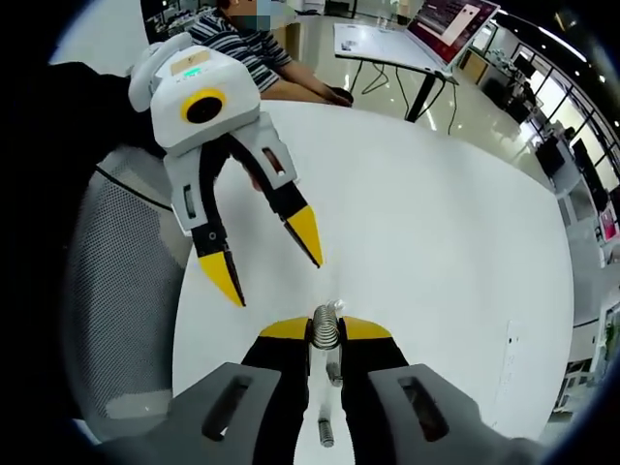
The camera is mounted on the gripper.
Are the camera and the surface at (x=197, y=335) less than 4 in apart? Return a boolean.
False
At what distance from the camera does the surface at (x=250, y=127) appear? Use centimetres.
~13.4 cm.
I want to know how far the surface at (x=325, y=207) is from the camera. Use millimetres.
~301 mm.
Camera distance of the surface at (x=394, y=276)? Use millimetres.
~265 mm.
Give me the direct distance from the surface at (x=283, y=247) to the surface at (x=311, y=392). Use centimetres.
~19.9 cm.
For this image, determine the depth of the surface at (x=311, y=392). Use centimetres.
~19.7 cm.
